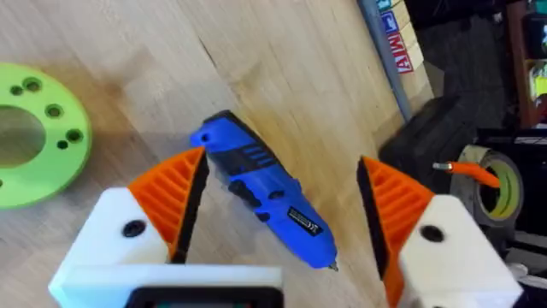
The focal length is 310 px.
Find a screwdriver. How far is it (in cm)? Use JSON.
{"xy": [266, 188], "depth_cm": 27.9}
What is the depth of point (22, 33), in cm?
20.4
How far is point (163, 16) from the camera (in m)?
0.256
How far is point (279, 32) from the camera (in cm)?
32.5
